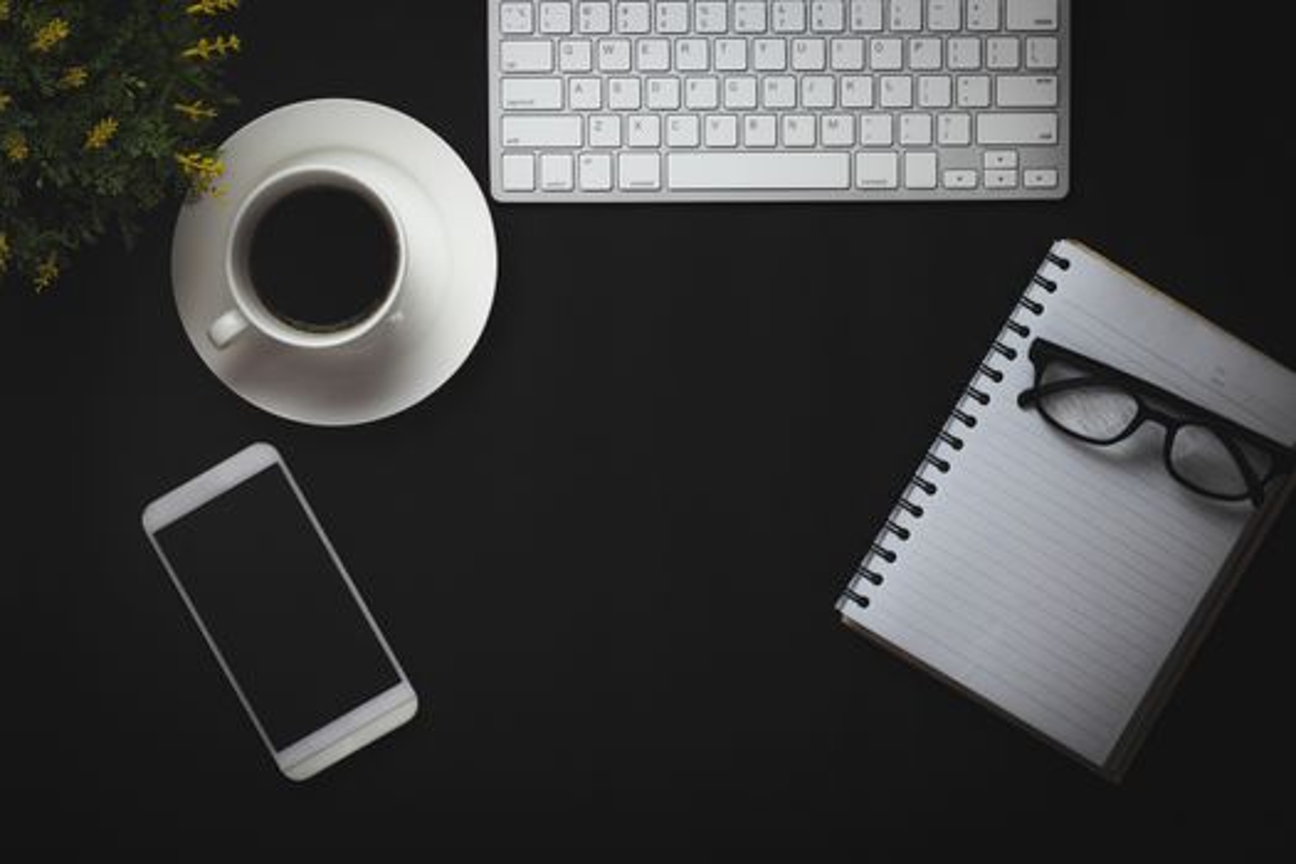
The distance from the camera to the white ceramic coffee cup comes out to 34.6 in.
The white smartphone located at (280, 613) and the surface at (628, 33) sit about 13.0 in from each other.
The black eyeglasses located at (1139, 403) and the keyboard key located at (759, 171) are 8.4 in apart.
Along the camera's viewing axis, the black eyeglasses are 35.8 in out.
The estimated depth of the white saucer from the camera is 35.8 in.
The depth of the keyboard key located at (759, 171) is 36.3 in.
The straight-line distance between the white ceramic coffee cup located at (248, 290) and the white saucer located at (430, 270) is 3.4 in.
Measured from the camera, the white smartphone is 36.7 in away.
